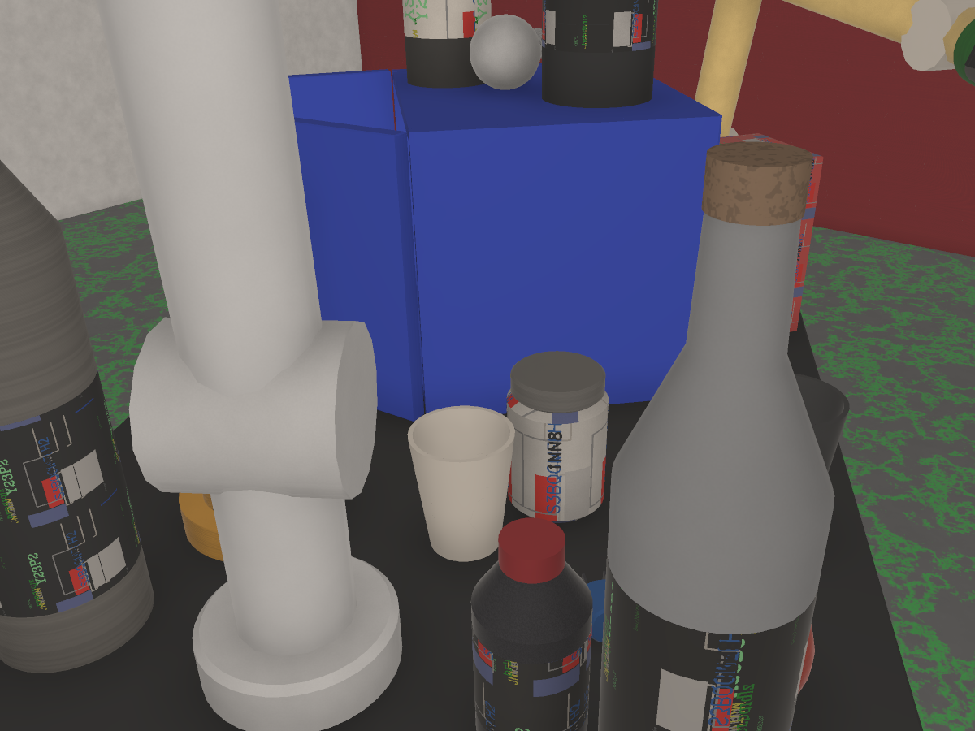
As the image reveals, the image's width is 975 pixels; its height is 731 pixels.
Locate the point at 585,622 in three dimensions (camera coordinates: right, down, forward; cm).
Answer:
(4.4, 11.5, 39.7)

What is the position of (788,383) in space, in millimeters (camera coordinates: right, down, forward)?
(95, 6, 281)

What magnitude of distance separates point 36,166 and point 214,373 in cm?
371.5

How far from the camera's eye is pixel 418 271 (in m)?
0.656

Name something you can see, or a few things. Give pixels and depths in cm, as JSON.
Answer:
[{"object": "bottle", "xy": [721, 482], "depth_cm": 27.8}, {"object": "cup", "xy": [465, 484], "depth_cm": 52.3}]

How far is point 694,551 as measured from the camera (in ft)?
0.929

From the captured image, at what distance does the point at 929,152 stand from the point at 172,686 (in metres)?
3.234

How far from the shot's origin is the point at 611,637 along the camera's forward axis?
0.333 m

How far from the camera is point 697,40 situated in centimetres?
346.2

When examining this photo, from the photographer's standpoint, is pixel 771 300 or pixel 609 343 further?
pixel 609 343

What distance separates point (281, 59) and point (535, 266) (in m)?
0.355

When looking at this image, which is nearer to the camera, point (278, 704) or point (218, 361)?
point (218, 361)

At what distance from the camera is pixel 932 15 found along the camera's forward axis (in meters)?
0.744

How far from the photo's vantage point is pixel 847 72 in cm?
314.9

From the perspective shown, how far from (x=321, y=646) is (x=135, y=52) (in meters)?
0.291

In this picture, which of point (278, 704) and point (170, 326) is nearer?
point (170, 326)

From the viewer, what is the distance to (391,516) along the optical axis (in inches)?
23.73

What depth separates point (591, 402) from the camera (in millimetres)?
554
